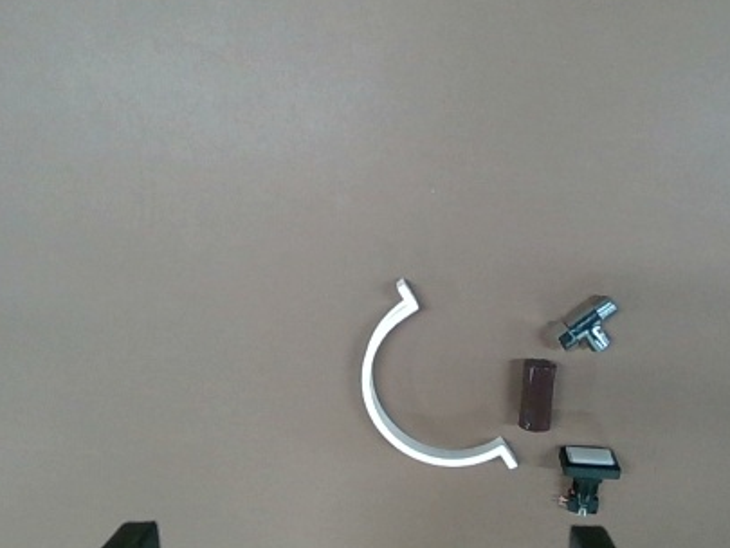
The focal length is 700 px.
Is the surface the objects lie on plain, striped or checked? Plain
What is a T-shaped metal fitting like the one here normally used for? It is normally used to join three pipes or hoses together.
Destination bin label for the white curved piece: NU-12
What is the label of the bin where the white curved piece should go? The white curved piece should go in the bin labelled NU-12.
Pixel 83,309 and the point at 96,132: distance? Measure in cm. Digits only. 16.2
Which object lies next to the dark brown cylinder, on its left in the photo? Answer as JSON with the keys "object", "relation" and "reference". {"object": "white curved piece", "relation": "left of", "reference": "dark brown cylinder"}
